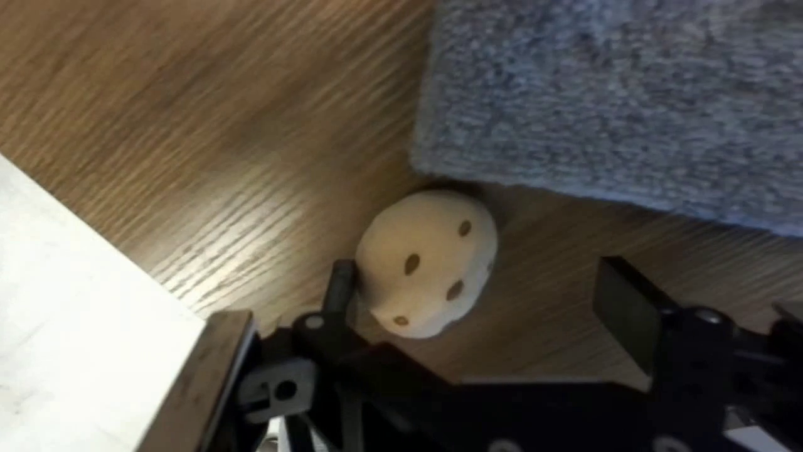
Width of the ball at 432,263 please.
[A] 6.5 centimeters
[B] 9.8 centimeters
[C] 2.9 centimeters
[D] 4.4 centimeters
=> D
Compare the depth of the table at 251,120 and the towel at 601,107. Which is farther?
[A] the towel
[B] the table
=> B
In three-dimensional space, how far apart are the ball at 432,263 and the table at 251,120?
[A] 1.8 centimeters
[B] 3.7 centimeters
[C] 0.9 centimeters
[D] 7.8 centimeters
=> D
